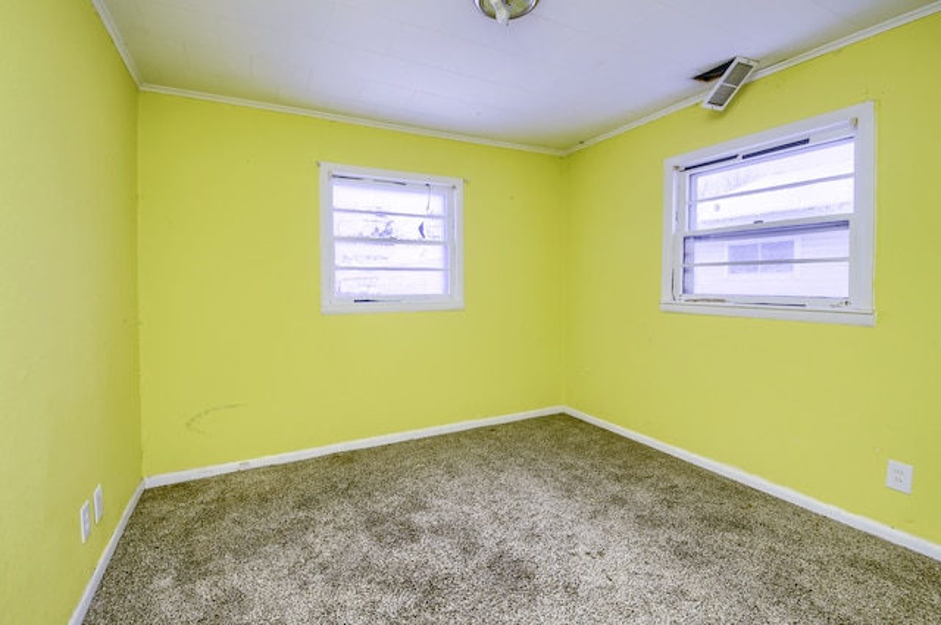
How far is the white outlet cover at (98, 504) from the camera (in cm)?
185.2
